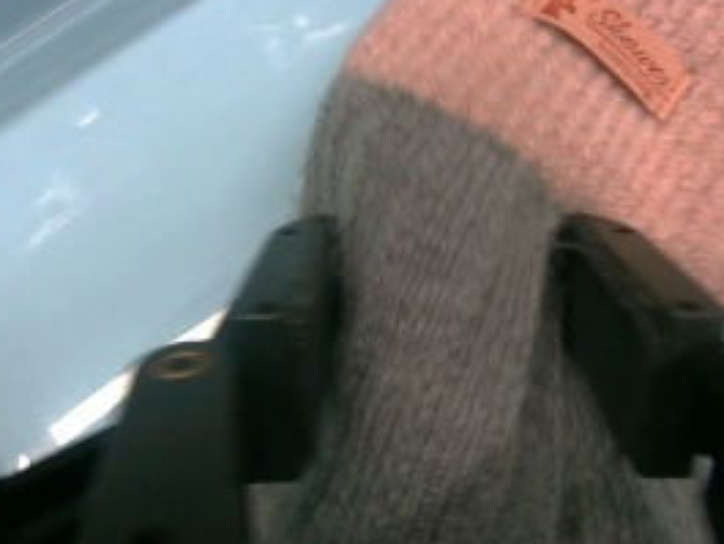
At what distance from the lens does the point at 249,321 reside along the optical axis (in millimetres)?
76

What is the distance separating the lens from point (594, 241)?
91 mm

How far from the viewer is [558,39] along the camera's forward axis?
0.392 feet

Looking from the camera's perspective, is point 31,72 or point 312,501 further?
point 31,72

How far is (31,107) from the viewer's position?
0.507 feet

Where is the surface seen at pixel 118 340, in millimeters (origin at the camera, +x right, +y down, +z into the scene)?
(-53, 15, 135)

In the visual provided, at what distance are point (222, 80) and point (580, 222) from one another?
9.9cm

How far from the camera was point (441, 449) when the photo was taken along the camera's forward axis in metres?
0.083

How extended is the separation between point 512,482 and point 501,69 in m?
0.077

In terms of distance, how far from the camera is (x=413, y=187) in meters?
0.099

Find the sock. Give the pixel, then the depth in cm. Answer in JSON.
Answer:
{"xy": [449, 359], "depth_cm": 8.9}

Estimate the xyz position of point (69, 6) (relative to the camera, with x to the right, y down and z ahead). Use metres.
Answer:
(-0.073, -0.066, 0.155)

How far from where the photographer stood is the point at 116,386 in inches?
5.19

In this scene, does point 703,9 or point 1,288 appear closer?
point 703,9

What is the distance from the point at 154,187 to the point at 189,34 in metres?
0.043

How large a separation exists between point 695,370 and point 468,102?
60 mm

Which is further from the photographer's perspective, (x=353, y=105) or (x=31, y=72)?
(x=31, y=72)

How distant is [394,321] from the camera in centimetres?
9.2
